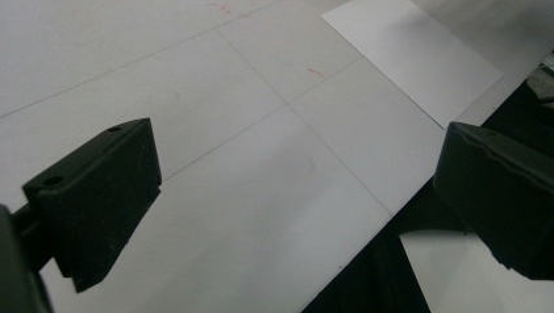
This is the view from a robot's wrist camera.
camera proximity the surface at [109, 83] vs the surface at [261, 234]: the surface at [261, 234]
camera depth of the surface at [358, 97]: 23 cm
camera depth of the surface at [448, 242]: 22 cm
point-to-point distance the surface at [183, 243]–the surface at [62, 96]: 13 cm
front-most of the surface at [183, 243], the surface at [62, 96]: the surface at [183, 243]
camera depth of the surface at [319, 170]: 19 cm
